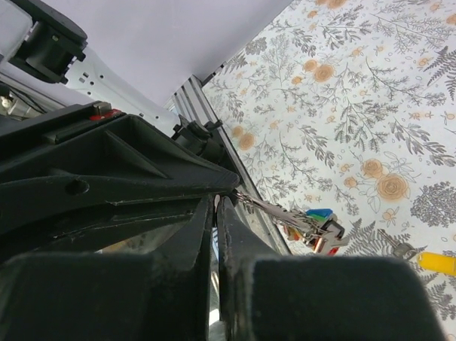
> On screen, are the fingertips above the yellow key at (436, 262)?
yes
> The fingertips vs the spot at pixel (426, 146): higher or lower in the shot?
lower
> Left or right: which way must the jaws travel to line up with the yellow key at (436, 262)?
right
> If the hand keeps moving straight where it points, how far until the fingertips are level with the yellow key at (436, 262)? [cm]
5.7
